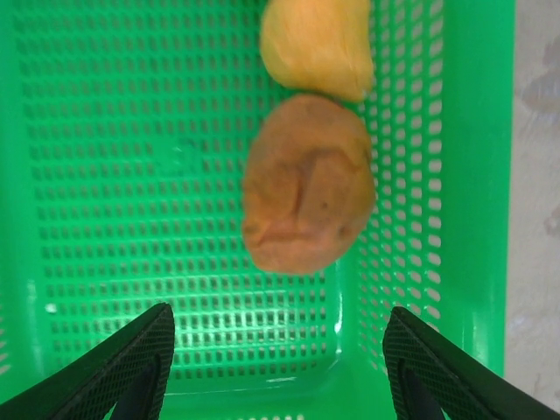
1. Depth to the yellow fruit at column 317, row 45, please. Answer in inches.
About 6.0 inches.
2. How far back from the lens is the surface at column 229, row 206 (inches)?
About 8.1 inches.
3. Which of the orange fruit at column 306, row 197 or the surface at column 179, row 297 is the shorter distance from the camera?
The orange fruit at column 306, row 197.
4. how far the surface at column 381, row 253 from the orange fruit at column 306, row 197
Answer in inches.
About 2.2 inches.
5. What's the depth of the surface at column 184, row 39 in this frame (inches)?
About 7.7 inches.
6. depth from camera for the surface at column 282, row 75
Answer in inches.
About 6.6 inches.
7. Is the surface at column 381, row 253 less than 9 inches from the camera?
Yes.
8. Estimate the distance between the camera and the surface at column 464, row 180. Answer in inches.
About 4.8 inches.
